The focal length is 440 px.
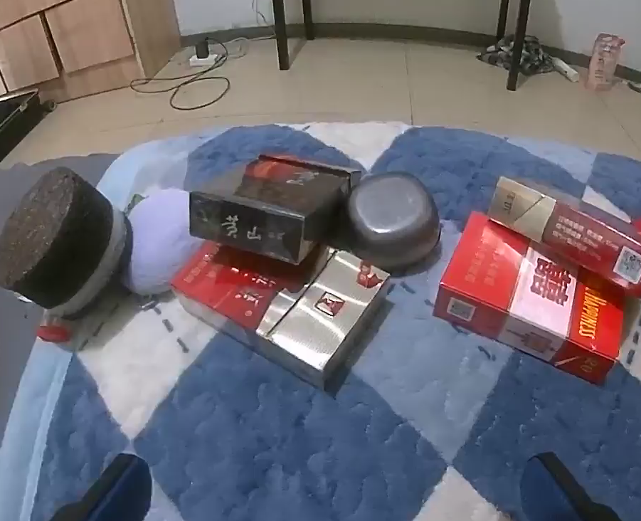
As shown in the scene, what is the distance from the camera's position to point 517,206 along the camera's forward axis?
0.196 meters

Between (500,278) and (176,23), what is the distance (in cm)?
202.0

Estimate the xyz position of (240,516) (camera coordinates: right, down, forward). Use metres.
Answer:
(-0.034, 0.102, 0.155)

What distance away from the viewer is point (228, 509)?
157 mm

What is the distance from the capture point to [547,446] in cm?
16.0

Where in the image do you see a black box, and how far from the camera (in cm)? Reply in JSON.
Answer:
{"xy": [261, 213], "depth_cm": 18.2}

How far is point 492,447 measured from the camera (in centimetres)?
16.3

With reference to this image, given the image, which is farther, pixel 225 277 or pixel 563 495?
pixel 225 277

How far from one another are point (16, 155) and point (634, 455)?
182.6cm

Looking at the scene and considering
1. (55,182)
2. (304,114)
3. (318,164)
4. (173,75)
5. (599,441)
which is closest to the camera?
(599,441)

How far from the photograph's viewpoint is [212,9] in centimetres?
170.3

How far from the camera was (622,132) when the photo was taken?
1279 millimetres

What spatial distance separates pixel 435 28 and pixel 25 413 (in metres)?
1.952

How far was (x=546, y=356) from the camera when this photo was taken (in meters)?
0.180

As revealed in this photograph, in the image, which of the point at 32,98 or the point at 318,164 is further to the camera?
the point at 32,98

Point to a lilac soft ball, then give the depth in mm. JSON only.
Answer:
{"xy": [161, 240], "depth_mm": 220}

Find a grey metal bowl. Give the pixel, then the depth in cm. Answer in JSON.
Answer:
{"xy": [394, 218], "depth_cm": 20.9}

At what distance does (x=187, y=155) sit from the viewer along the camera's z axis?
305 millimetres

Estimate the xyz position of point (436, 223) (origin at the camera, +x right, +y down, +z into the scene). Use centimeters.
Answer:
(5.7, -1.9, 21.3)

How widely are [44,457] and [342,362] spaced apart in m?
0.160

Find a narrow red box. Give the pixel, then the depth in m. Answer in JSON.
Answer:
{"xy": [587, 234], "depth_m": 0.178}
